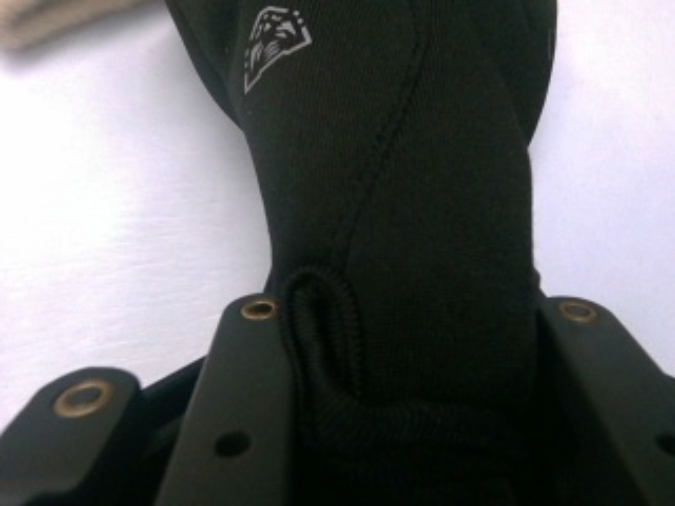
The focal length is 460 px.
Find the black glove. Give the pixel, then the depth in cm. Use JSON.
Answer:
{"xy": [412, 180], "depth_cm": 7.2}

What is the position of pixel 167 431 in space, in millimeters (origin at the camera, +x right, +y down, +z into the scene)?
(-24, 25, 65)

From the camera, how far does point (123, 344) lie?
0.12m

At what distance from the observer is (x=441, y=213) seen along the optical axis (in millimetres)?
71

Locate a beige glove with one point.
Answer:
[53,15]

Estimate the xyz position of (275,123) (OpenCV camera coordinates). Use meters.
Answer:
(-0.011, -0.023, 0.081)

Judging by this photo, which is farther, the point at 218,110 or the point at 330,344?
the point at 218,110

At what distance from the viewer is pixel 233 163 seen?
132 mm

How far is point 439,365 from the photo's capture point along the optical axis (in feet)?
0.22

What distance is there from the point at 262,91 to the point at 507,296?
0.182 ft

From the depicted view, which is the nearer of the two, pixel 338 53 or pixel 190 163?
pixel 338 53

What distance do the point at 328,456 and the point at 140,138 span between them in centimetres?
11.0

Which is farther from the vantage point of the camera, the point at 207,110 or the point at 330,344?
the point at 207,110

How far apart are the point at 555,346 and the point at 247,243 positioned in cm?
8.3

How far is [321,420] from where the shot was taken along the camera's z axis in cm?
6.3

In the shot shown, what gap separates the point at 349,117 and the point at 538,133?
3.21 inches

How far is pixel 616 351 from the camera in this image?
6.6 centimetres

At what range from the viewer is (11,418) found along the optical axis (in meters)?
0.12

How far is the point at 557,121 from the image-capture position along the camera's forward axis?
133mm
